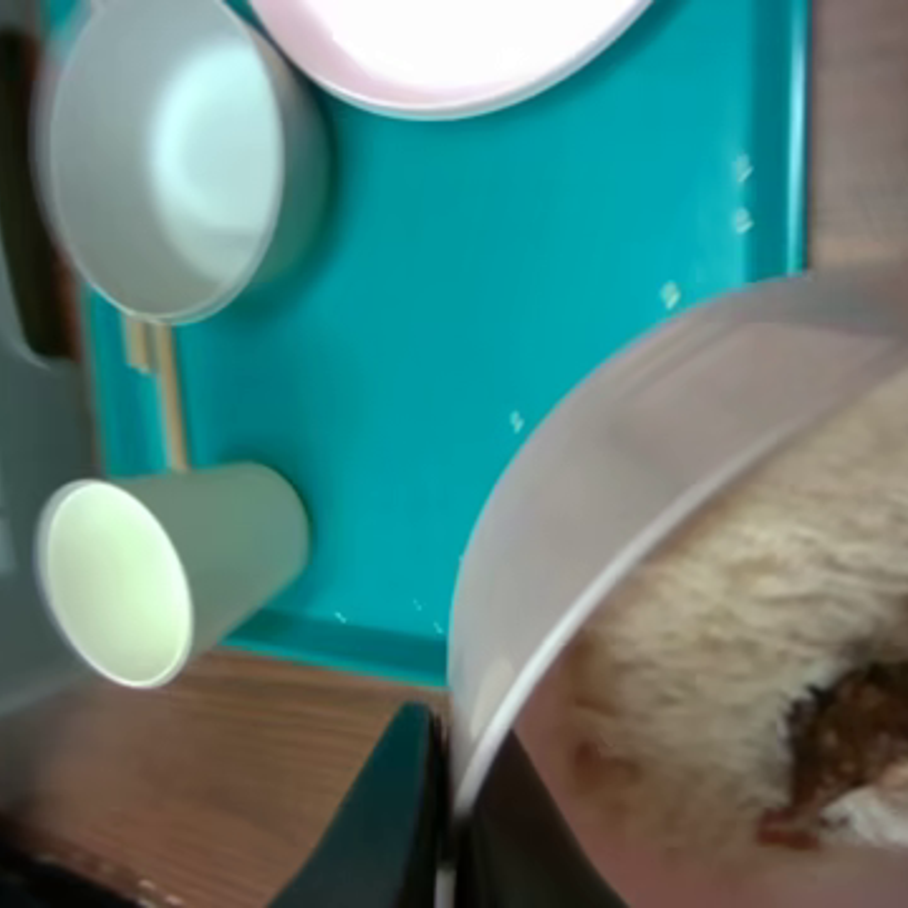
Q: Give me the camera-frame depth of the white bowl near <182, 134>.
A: I'd say 34.3 cm.
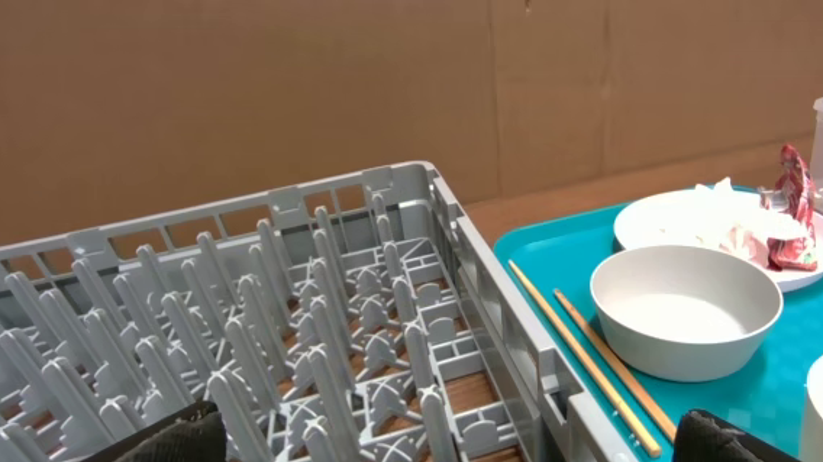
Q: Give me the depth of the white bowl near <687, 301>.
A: I'd say 36.6 cm.
